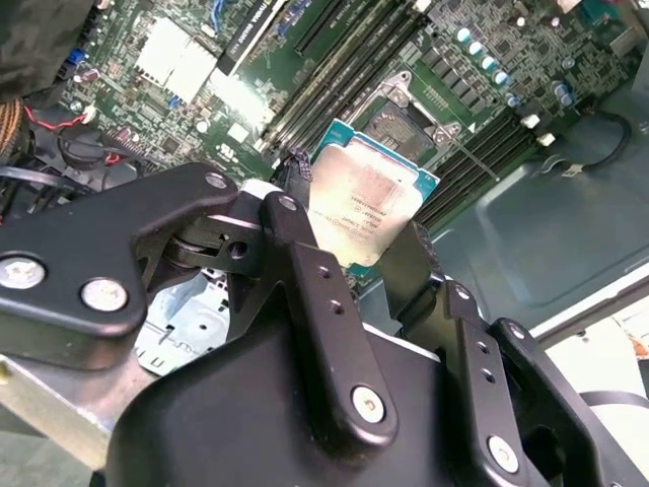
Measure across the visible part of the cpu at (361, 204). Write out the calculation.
Real size ≈ 4.1 cm
Edge pixels: (312, 175), (402, 228)
Apparent size = √((402 − 312)² + (228 − 175)²) = 104 px
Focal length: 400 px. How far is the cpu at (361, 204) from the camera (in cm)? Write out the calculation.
Distance from the camera = focal length × real size ÷ apparent size = 400 × 4.1 ÷ 104 = 15.8 cm
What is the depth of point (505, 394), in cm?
8.6
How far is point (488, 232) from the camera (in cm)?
31.2
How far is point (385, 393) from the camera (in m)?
0.068
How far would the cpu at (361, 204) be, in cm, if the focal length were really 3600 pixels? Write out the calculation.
Distance from the camera = focal length × real size ÷ apparent size = 3600 × 4.1 ÷ 104 = 141.9 cm
